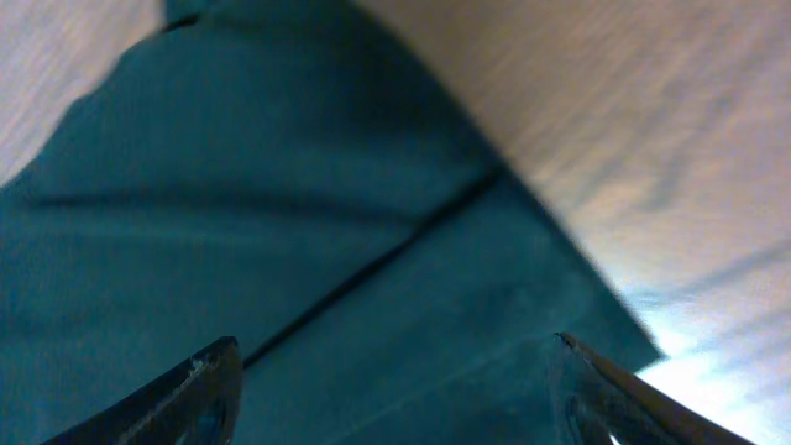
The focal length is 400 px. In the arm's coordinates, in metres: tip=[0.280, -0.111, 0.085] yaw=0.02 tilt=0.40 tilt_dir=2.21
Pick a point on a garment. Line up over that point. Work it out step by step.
Garment: pixel (267, 152)
Spot straight below the gripper: (441, 273)
Gap right in the picture: about -0.088 m
Gap up in the picture: about 0.057 m
Picture right, in the arm's axes = (cos(yaw), sin(yaw)) = (cos(0.02), sin(0.02)) = (1.000, 0.020)
Picture up, in the arm's axes = (-sin(yaw), cos(yaw)) = (-0.020, 1.000)
Move = gap right * picture right + gap up * picture up = -0.088 * (1.000, 0.020) + 0.057 * (-0.020, 1.000) = (-0.089, 0.055) m
New position = tip + move = (0.280, -0.111) + (-0.089, 0.055) = (0.191, -0.056) m
Distance to move = sqrt((-0.089)^2 + 0.055^2) = 0.105 m
Lined up to begin with (within 0.02 m)? 0.105 >= 0.02, so no
